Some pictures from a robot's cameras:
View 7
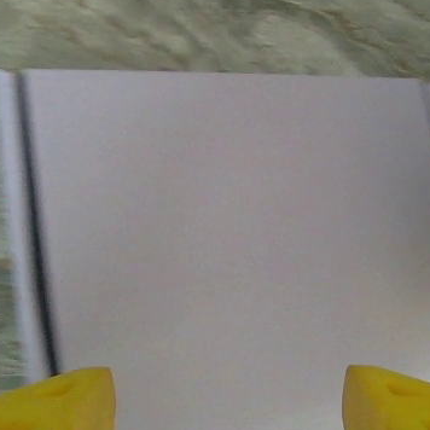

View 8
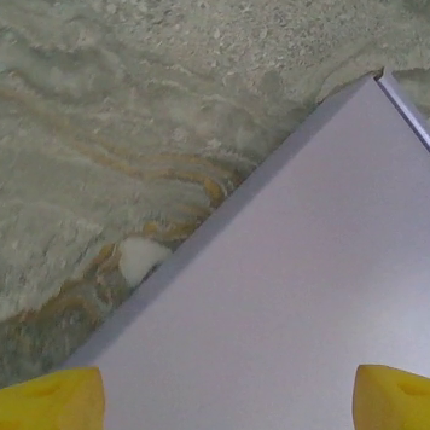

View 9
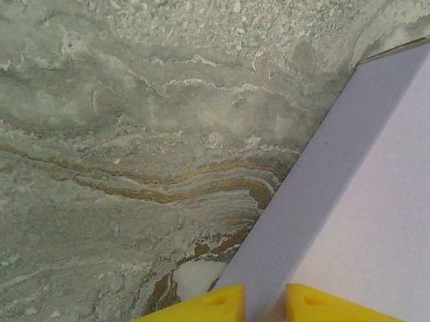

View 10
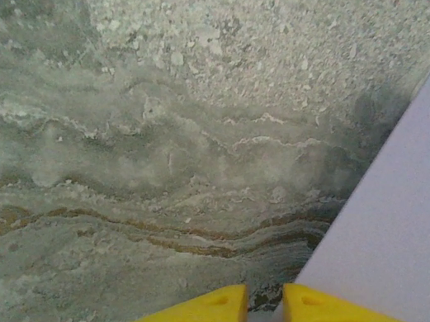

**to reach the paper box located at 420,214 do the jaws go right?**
Yep

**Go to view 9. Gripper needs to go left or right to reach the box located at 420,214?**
Right

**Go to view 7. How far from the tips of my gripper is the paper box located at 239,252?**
9 centimeters

